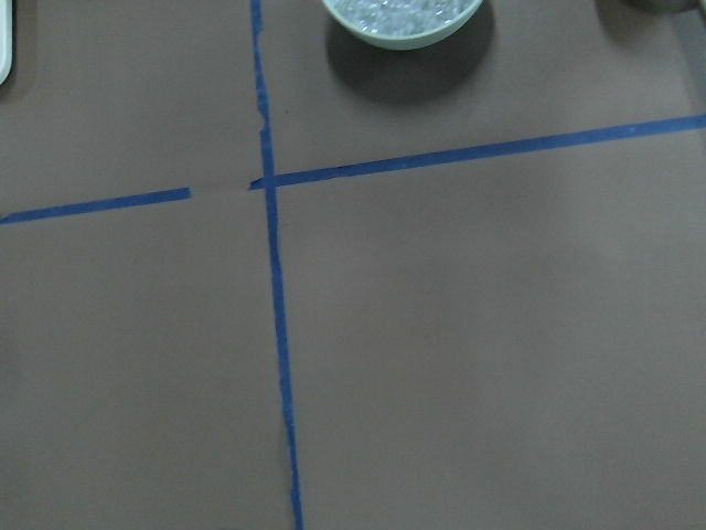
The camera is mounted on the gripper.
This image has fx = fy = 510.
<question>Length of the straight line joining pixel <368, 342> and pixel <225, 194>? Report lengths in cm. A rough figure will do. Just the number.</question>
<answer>17</answer>
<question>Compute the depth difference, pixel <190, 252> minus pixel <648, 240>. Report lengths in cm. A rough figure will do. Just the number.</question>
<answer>7</answer>
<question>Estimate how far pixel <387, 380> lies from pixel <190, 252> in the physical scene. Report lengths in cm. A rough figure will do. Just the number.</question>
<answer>20</answer>
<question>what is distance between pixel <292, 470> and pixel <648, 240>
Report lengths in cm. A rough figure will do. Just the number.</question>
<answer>32</answer>
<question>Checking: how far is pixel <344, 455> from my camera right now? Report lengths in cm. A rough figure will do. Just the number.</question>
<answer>40</answer>
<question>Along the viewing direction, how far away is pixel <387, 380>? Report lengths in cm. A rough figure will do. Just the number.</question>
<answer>40</answer>
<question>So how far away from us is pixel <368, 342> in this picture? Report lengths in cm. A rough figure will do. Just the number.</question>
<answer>40</answer>
